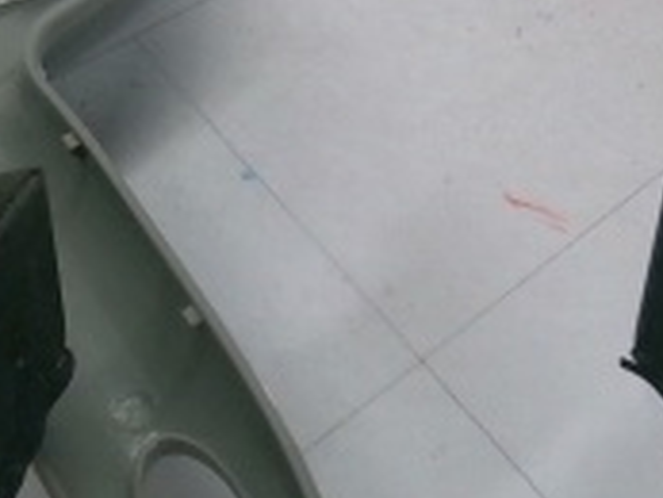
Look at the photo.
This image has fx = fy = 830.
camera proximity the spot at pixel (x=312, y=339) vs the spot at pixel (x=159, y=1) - The spot at pixel (x=312, y=339)
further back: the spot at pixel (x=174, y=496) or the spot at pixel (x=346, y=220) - The spot at pixel (x=346, y=220)
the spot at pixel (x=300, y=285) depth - 15.1 cm
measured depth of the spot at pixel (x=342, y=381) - 14.3 cm
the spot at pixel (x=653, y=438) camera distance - 14.5 cm
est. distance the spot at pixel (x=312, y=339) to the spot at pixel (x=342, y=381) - 0.9 cm
